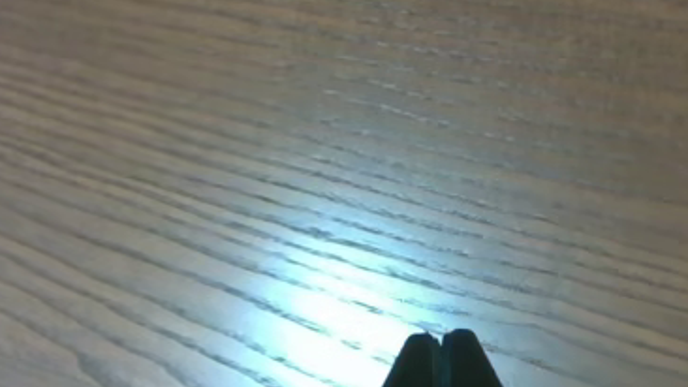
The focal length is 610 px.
In camera coordinates, the spot at [643, 2] has a depth of 0.158 m.
Looking at the spot at [469, 19] and the spot at [318, 297], the camera sits closer to the spot at [469, 19].
The camera is separated from the spot at [564, 269] by 0.185 m.
Between the spot at [406, 350] and the spot at [217, 123], the object deeper in the scene is the spot at [217, 123].
The distance between the camera and the spot at [382, 327] comes out to 0.216 m.
